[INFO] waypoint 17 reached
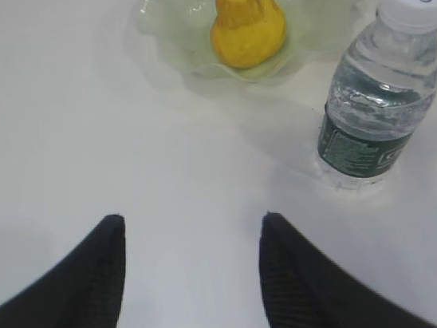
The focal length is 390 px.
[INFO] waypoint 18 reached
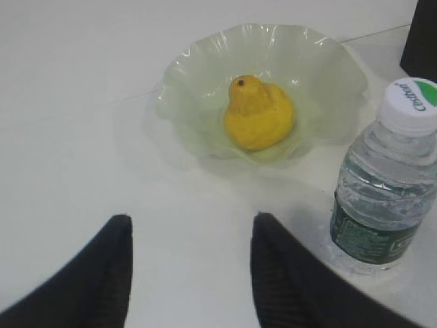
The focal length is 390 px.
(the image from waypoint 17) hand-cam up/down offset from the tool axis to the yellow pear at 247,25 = Up 40 millimetres.
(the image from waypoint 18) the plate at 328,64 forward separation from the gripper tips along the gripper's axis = 349 millimetres.
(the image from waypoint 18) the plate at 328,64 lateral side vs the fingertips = Right.
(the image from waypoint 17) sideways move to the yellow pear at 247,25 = Right 54 millimetres.
